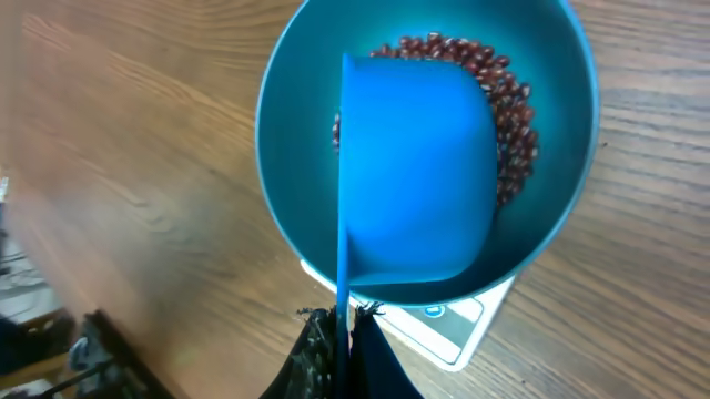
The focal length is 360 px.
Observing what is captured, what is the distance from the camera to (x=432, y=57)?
20.6 cm

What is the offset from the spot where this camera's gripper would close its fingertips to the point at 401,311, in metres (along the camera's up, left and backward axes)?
(-0.048, -0.036, -0.166)

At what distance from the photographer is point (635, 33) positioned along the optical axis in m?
0.197

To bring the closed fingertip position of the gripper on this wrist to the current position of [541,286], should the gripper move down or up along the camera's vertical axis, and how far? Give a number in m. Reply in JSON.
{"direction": "down", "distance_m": 0.022}

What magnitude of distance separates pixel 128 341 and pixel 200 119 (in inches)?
13.28

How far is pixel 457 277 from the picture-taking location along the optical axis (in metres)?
0.171

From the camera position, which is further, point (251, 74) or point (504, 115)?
point (251, 74)

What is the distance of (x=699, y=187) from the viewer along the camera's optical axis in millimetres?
187

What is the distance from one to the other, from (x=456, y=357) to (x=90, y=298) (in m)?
0.565

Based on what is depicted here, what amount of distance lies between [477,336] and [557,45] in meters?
0.174

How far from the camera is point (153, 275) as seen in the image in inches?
17.87

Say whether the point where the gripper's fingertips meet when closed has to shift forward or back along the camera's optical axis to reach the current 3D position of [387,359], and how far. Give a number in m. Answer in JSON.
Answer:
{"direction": "back", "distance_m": 0.029}

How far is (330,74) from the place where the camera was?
22.6cm

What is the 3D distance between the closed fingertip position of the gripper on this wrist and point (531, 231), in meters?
0.109

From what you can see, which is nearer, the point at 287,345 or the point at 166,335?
the point at 287,345

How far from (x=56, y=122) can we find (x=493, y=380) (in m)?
0.710

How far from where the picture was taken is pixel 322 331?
0.077 m

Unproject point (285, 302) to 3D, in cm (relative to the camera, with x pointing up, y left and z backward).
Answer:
(-9.9, 6.3, -34.0)

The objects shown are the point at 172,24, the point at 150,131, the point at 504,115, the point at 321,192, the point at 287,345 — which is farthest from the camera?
the point at 150,131

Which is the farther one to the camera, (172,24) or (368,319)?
(172,24)

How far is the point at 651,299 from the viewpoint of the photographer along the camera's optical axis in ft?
0.653

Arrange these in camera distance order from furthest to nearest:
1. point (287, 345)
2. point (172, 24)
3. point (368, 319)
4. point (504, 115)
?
point (172, 24) → point (287, 345) → point (504, 115) → point (368, 319)

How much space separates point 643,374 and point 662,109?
14.9 centimetres

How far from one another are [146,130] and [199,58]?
0.414 ft

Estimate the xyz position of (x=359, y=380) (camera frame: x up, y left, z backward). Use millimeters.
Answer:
(-33, -1, -64)

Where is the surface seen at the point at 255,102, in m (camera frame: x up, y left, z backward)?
(0.092, 0.093, -0.347)

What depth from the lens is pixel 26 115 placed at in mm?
636
